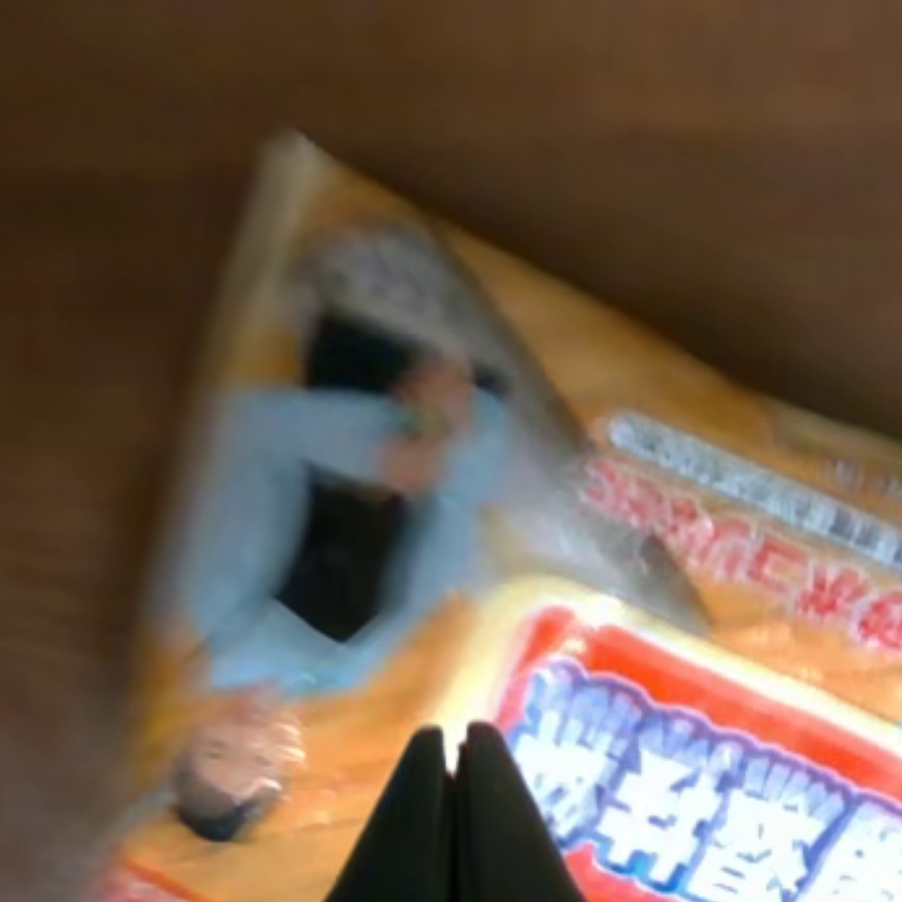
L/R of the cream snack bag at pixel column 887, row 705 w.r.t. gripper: Right.
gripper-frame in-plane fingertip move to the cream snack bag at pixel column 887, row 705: Right: 7 centimetres; down: 2 centimetres.
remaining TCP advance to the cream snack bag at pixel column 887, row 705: 4 centimetres.
